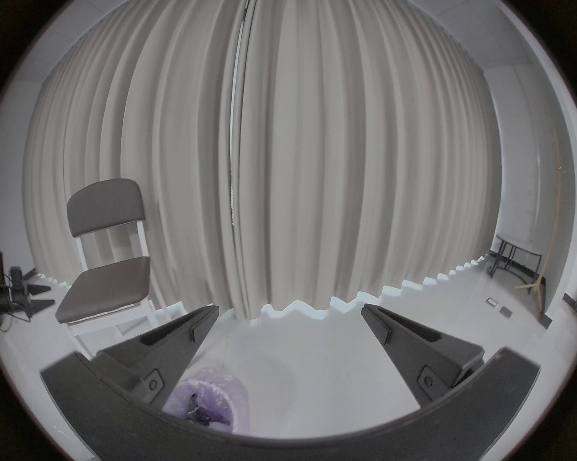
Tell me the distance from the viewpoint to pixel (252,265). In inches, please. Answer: ~28.1 in
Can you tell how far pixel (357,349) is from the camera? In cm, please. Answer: ~59.8 cm
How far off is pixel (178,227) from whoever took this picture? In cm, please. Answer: ~66.3 cm
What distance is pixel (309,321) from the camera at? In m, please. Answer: ~0.805 m
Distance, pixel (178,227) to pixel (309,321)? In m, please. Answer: ~0.861 m
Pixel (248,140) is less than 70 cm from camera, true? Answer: yes
